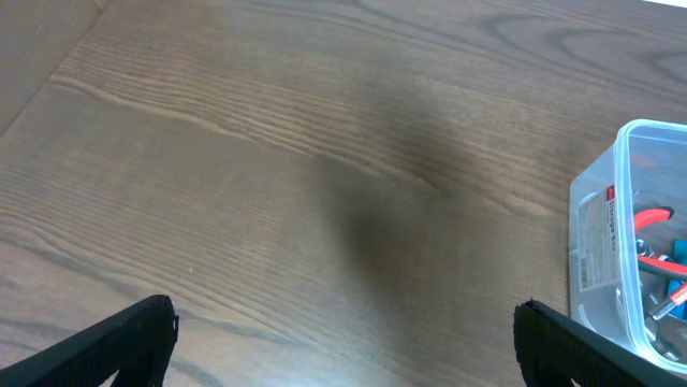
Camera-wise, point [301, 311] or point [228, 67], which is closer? Looking at point [301, 311] and point [228, 67], the camera sits closer to point [301, 311].
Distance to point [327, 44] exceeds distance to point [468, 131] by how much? The depth gap between point [468, 131] and the farther point [327, 44] is 5.9 centimetres.
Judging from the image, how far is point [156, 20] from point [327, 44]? Measured in 3D, the distance from point [156, 20] to point [327, 44] is 24.9 centimetres.
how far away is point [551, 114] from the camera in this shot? The camera depth at point [551, 114] is 39.9 centimetres.
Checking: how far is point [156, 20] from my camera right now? The camera sees point [156, 20] at a depth of 48.3 centimetres.
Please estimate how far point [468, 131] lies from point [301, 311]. The Euclidean distance from point [468, 131] to point [301, 311] measures 26.4 centimetres.
